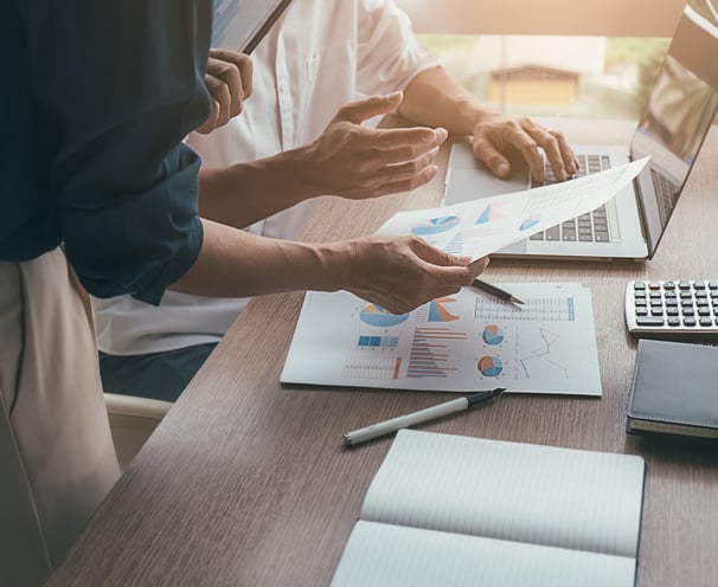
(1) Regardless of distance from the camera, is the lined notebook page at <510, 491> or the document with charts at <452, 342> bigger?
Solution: I think the document with charts.
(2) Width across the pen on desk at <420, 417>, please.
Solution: Approximately 1 centimeter.
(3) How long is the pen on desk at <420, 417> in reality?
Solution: I'd guess 15 centimeters.
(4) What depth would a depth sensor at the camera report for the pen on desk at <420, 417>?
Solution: 126 centimeters or so.
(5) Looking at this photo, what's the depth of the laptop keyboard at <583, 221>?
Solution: Looks like 157 centimeters.
